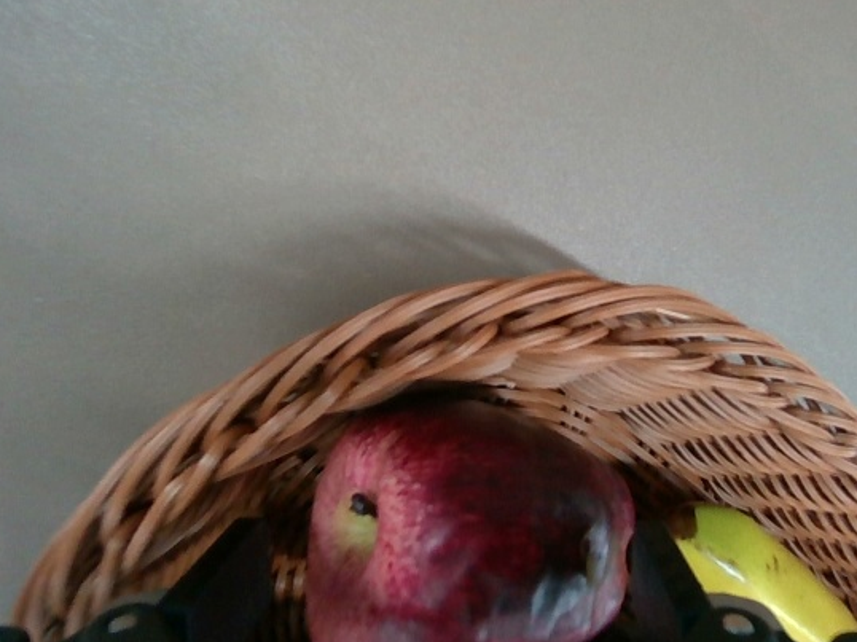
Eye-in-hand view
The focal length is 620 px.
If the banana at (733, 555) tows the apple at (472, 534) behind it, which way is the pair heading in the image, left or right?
Right
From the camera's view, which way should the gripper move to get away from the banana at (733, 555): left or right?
Left
